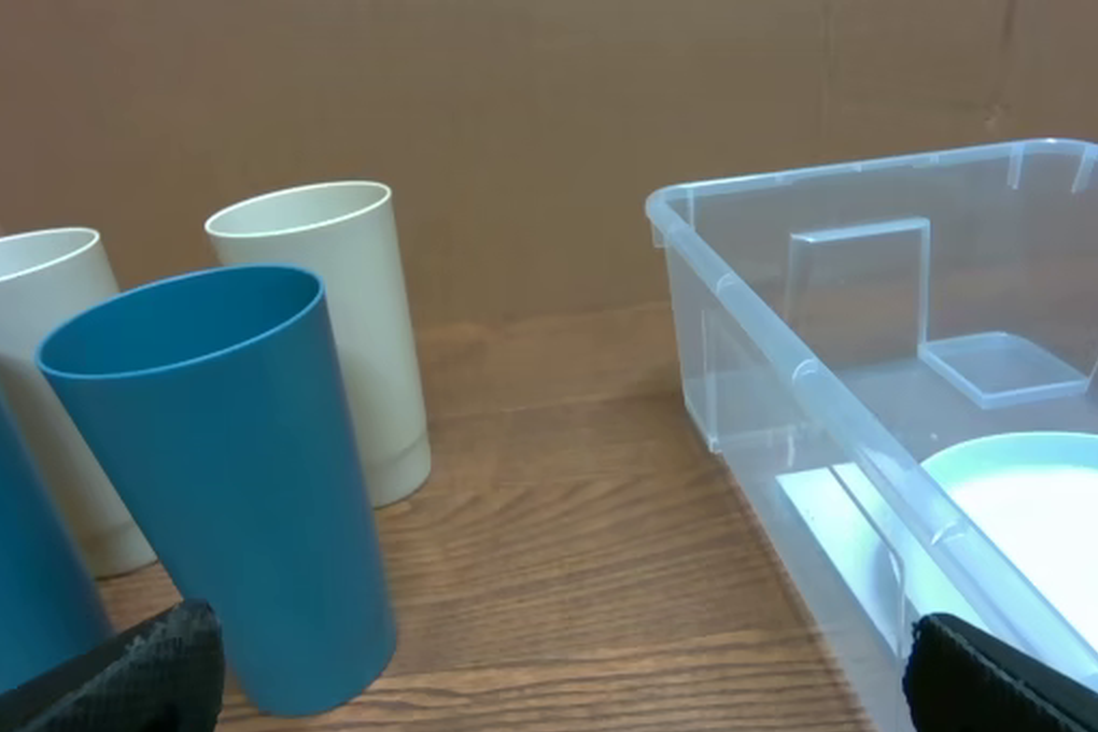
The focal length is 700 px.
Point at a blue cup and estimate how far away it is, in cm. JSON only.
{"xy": [188, 367], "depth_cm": 19.9}
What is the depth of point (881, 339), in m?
0.468
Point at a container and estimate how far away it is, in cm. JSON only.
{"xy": [967, 313], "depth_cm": 46.9}
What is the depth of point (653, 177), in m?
0.569
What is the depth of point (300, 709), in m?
0.281
